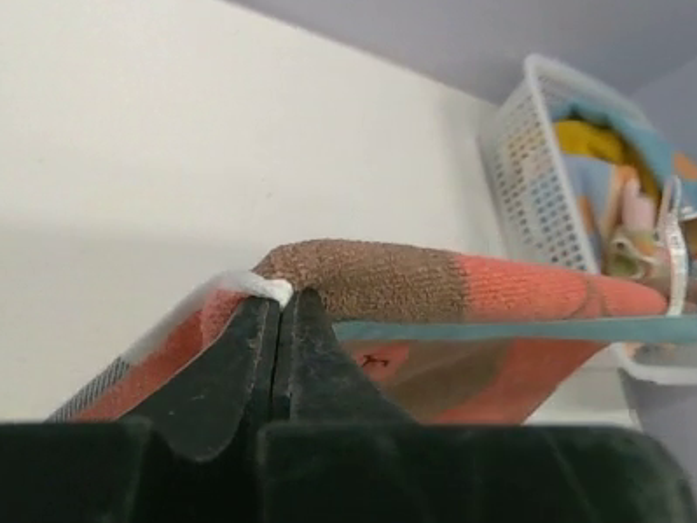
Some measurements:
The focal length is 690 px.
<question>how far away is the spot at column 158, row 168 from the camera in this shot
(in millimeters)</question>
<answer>491 millimeters or so.</answer>
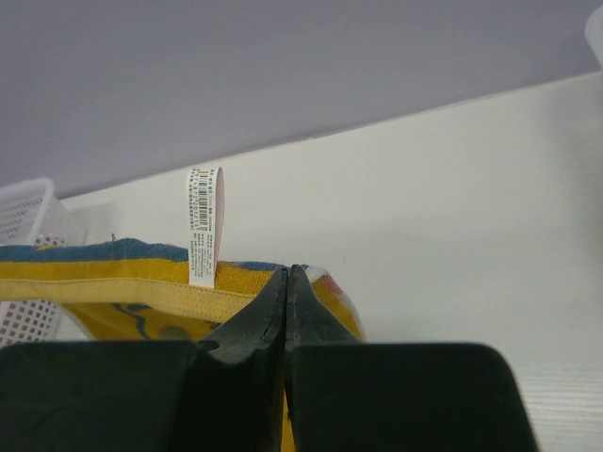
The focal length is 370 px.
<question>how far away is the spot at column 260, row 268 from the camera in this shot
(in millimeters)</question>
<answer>158 millimeters or so.</answer>
